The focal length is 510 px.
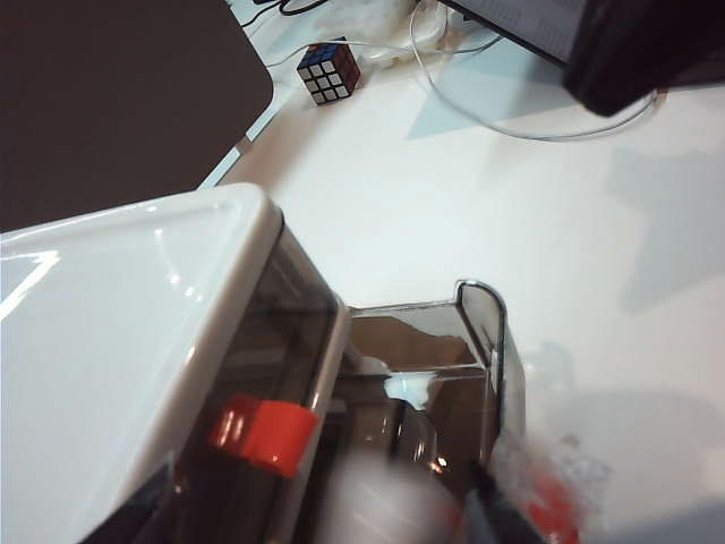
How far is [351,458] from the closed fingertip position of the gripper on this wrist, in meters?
0.11

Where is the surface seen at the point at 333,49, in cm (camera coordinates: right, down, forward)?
(-5.3, -31.0, 71.3)

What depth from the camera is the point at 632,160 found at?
0.44 m

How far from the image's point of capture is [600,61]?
0.10 m

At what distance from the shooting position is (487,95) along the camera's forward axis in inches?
23.32

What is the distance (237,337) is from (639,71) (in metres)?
0.11

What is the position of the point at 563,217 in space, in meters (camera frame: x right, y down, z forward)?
(0.160, -0.047, 0.430)

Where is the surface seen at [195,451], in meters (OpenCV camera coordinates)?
(-0.043, 0.043, 0.125)

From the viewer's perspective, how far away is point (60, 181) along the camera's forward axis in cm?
54.1

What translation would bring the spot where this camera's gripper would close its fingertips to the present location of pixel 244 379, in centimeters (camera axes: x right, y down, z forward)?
(-2.6, -0.9, 4.8)

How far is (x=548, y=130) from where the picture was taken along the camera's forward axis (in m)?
0.51

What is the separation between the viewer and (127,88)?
22.94 inches

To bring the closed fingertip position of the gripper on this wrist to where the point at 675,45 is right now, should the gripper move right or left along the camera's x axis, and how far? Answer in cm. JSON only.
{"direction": "right", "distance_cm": 6.5}

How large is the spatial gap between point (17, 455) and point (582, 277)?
360 mm

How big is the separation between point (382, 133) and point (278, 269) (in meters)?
0.51

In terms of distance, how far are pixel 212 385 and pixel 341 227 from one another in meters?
0.43

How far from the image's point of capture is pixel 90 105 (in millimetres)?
552

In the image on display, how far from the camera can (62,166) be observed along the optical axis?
540 millimetres

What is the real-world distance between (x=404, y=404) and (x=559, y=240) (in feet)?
0.85

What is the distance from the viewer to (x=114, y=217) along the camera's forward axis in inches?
7.17

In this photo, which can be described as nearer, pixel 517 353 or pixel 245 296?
pixel 245 296

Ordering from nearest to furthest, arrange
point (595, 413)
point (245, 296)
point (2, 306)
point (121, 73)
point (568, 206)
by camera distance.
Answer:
point (245, 296)
point (2, 306)
point (595, 413)
point (568, 206)
point (121, 73)

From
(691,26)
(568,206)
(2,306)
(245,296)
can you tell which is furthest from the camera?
(568,206)

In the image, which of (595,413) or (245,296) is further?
(595,413)

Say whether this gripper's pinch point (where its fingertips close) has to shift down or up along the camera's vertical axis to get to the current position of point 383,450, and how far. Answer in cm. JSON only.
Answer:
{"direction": "down", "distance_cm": 3.0}

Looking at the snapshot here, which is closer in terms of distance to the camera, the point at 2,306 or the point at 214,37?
the point at 2,306

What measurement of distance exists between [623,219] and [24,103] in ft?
1.83
